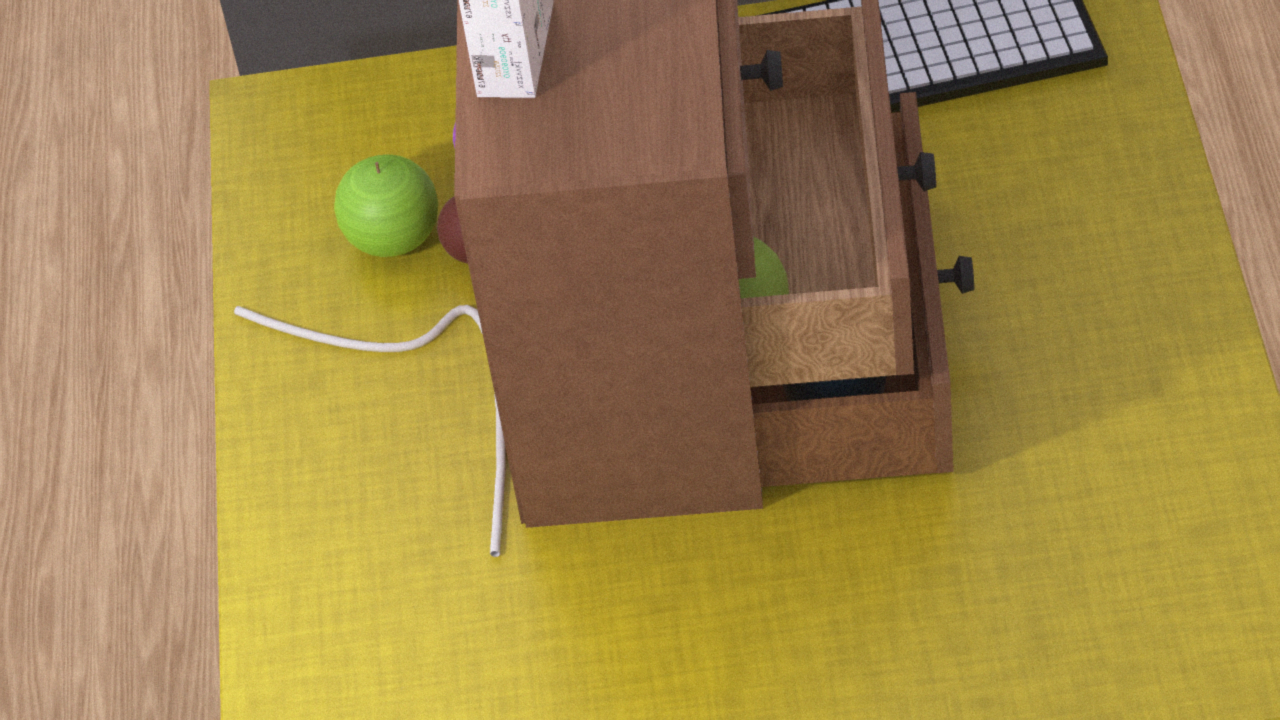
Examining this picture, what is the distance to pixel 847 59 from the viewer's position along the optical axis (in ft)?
7.611

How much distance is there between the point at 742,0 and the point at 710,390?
0.814 meters

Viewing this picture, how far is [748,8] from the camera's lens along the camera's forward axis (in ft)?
8.512

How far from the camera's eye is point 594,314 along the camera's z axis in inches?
82.49

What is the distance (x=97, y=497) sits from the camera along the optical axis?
3295 mm

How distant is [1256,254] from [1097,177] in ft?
3.191

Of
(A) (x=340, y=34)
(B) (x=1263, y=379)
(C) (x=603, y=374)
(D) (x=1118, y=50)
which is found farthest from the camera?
(A) (x=340, y=34)

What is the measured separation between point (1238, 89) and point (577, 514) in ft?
4.934

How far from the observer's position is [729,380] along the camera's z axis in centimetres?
215.0

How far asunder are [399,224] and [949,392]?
0.469 metres

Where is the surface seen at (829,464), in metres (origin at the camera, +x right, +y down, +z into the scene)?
(0.134, 0.074, 2.244)

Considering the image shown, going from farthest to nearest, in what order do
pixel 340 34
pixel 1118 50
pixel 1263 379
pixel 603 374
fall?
pixel 340 34 > pixel 1118 50 > pixel 1263 379 > pixel 603 374

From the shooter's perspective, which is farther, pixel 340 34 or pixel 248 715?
pixel 340 34

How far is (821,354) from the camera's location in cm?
215.3

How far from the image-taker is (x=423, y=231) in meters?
2.421

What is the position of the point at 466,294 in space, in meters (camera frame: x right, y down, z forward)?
(-0.132, -0.050, 2.419)

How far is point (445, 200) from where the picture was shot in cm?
248.6

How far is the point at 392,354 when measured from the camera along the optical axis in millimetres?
2387

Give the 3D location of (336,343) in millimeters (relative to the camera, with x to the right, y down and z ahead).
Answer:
(-229, -12, 2393)

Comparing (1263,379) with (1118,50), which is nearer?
(1263,379)

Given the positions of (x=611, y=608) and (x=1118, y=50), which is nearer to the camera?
(x=611, y=608)

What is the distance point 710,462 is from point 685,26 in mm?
317

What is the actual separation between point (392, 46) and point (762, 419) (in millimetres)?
822
